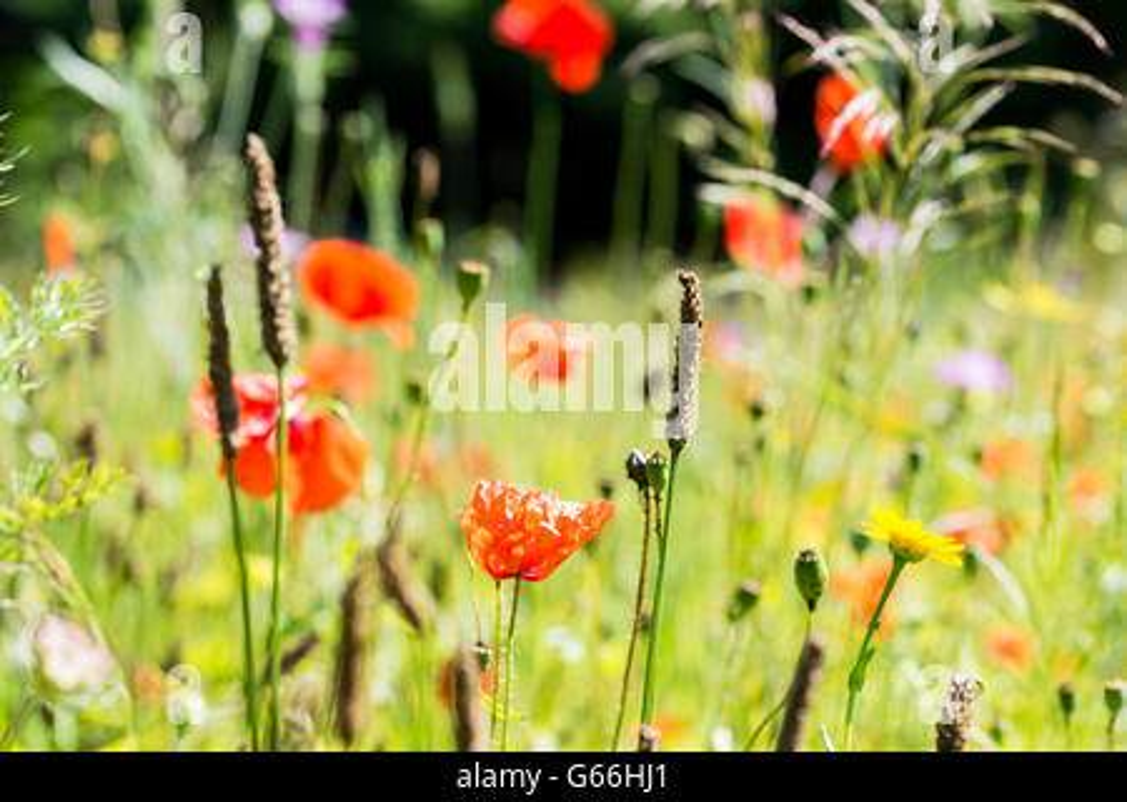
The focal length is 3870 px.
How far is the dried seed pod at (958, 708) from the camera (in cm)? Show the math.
Edge pixels: (964, 674), (946, 752)
True span ≈ 3.1 cm
Span in the image = √((964 - 946)² + (752 - 674)²) = 80 px
Distance = focal length · true span / span in the image = 3870 · 3.1 / 80 = 150.0 cm
